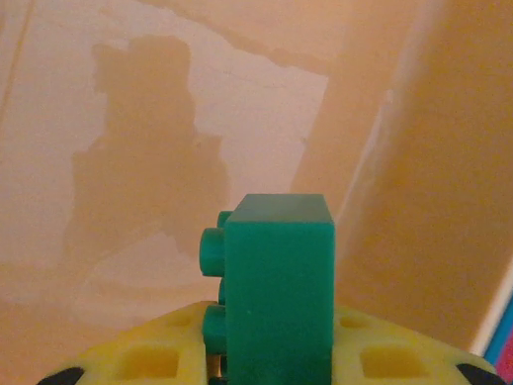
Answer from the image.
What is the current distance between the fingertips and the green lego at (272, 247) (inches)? 1.5 inches.
